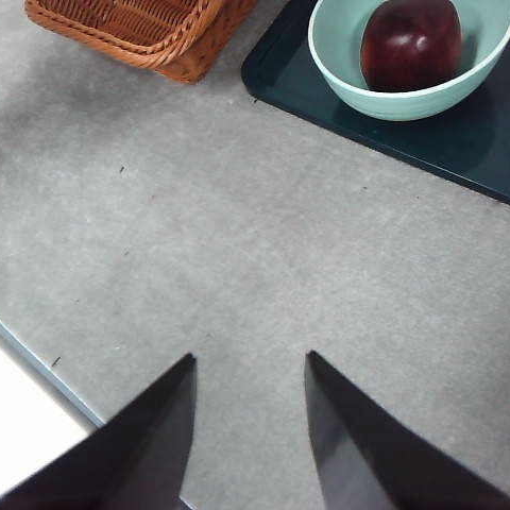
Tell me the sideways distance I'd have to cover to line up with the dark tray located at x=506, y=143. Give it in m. 0.160 m right to line up with the dark tray located at x=506, y=143.
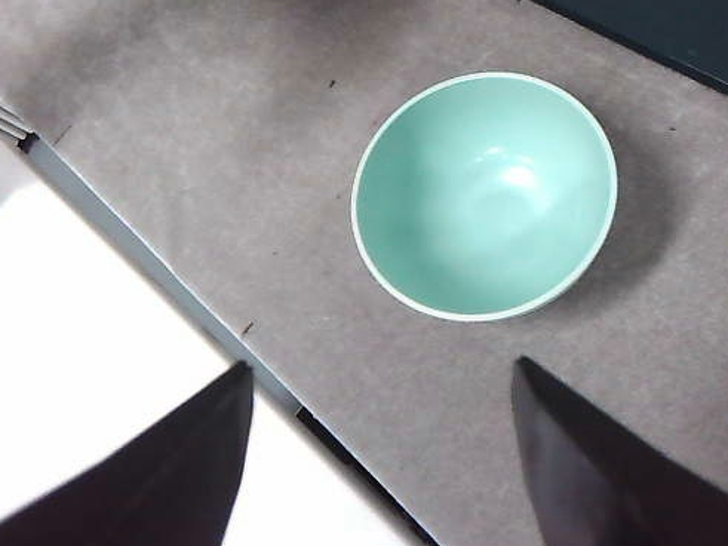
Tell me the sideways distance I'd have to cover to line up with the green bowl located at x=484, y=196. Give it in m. 0.055 m right to line up with the green bowl located at x=484, y=196.
